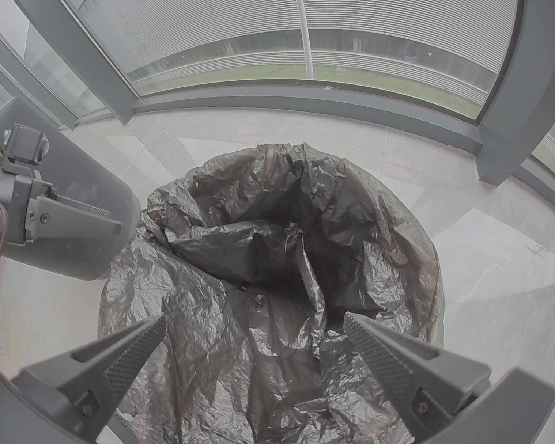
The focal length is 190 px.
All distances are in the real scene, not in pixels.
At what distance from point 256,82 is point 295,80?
5.17 inches

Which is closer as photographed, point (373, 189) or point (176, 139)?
point (373, 189)

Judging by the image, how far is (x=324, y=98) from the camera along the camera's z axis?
457 millimetres

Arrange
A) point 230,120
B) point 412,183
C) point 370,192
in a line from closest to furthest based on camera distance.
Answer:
1. point 370,192
2. point 412,183
3. point 230,120

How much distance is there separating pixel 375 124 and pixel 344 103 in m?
0.099

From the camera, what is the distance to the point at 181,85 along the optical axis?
23.91 inches

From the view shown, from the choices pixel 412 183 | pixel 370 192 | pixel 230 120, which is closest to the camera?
pixel 370 192

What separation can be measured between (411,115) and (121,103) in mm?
1155

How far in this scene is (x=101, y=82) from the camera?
1.603 feet

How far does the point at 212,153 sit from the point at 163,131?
11.70 inches

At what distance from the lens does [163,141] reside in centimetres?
56.8

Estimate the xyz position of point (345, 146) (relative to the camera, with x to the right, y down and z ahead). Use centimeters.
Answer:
(17.2, -18.5, 44.5)

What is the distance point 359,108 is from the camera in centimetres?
43.8

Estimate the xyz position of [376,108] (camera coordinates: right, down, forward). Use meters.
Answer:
(0.263, -0.289, 0.420)

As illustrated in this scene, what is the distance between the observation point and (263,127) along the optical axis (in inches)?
20.27

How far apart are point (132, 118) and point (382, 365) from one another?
1.174 meters

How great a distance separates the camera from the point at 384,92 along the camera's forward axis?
0.429m

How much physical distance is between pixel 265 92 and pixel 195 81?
0.334 meters

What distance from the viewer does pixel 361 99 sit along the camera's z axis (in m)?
0.436

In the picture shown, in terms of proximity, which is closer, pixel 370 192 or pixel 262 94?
pixel 370 192

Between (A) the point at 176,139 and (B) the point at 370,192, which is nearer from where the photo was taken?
(B) the point at 370,192

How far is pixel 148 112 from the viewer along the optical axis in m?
0.689

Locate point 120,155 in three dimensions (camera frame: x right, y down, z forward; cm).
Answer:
(-65.1, -28.3, 60.0)
